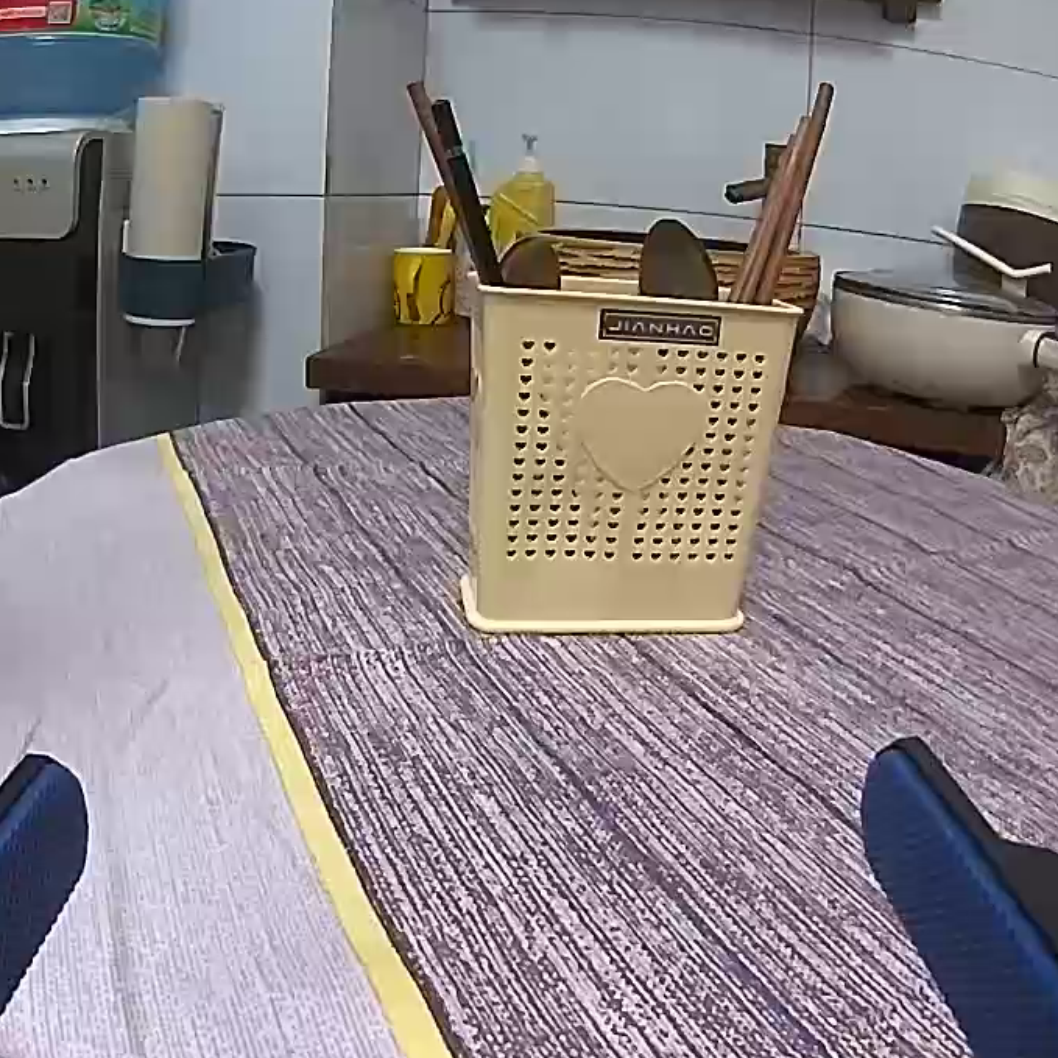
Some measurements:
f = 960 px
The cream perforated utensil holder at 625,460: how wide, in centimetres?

Roughly 13.3 centimetres.

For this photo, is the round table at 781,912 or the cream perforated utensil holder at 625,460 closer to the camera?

Should be the round table.

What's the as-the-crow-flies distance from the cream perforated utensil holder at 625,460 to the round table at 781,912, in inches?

The distance is about 8.2 inches.

